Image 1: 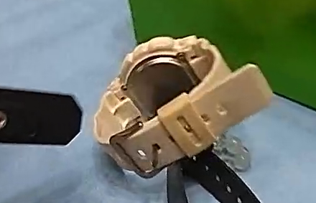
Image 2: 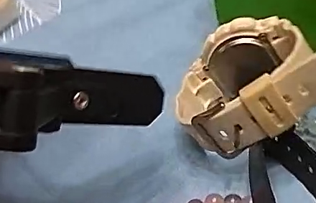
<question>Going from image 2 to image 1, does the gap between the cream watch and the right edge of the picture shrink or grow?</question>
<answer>grow</answer>
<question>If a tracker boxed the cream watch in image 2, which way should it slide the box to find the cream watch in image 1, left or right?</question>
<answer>left</answer>
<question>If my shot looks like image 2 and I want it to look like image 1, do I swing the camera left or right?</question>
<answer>right</answer>
